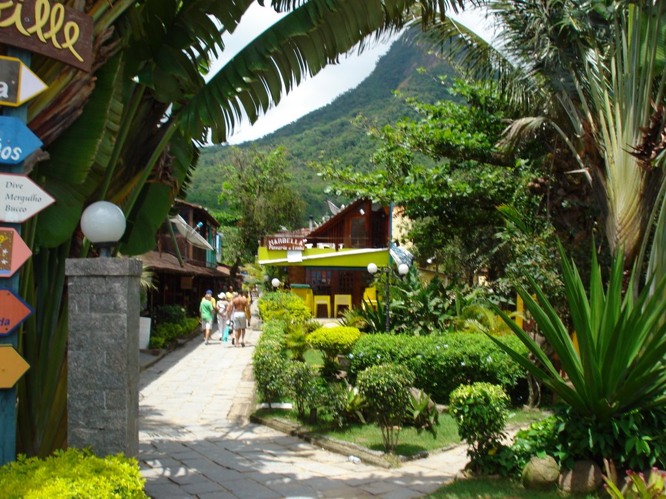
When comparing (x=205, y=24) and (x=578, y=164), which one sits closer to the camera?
(x=205, y=24)

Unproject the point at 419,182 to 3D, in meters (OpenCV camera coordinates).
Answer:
(1.98, -1.53, 14.42)

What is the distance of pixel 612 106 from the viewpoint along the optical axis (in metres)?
8.77

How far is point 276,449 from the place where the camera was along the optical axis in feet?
25.8

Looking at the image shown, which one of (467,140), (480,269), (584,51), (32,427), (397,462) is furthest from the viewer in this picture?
(480,269)

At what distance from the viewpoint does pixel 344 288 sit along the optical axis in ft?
105

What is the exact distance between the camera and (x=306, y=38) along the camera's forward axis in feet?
19.8

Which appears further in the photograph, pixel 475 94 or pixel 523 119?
pixel 475 94

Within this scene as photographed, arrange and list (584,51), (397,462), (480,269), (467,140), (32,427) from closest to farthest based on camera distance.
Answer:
(32,427)
(397,462)
(584,51)
(467,140)
(480,269)

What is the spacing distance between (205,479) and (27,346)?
2249mm

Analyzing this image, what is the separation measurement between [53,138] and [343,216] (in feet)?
96.0

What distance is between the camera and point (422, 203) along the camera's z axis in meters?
14.5

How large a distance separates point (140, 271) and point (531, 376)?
7191mm

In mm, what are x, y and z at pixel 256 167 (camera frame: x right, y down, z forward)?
(-5176, -5529, 42531)

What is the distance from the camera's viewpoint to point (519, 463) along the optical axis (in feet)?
19.5

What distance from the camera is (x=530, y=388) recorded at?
1009 centimetres

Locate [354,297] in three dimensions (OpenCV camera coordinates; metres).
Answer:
(1.07, 2.41, 31.70)

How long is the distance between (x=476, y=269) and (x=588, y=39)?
38.7 ft

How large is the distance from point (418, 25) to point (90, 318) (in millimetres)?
8936

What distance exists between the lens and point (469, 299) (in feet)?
42.3

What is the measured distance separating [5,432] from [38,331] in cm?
101

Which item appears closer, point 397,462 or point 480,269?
point 397,462

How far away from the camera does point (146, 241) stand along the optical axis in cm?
679
